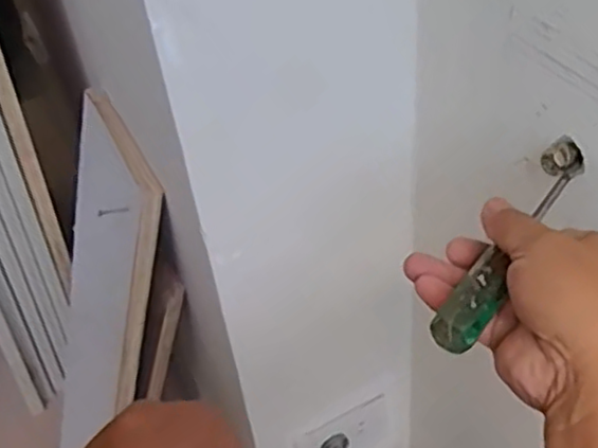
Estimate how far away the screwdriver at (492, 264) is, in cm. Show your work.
Edges: (566, 173), (441, 347)
True size across the line of sight: about 11.7 cm
Size in the image = sqrt((566 - 441)^2 + (347 - 173)^2) = 214 px
Focal length: about 730 px
Depth = focal length * true size / size in the image = 730 * 11.7 / 214 = 39.9 cm
